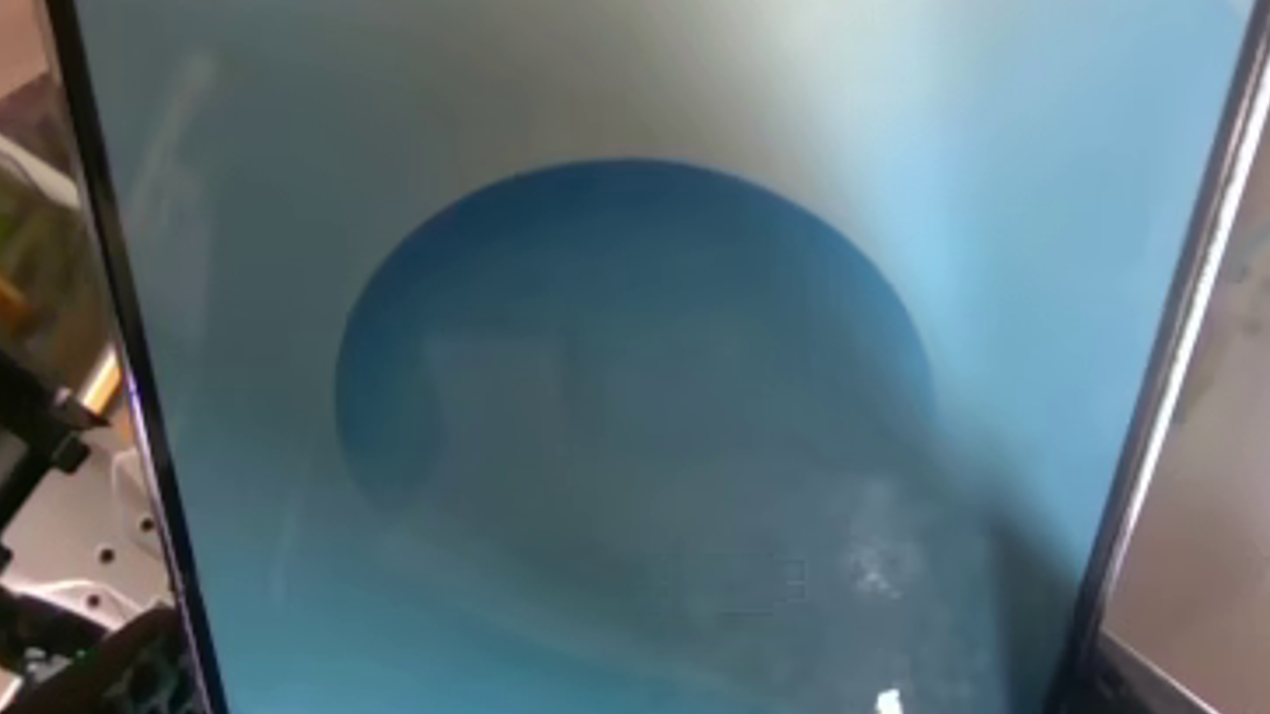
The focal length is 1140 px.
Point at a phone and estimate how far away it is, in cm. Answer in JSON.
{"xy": [669, 22], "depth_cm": 6.7}
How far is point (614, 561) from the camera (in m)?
0.08
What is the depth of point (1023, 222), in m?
0.07
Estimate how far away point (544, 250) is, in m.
0.07
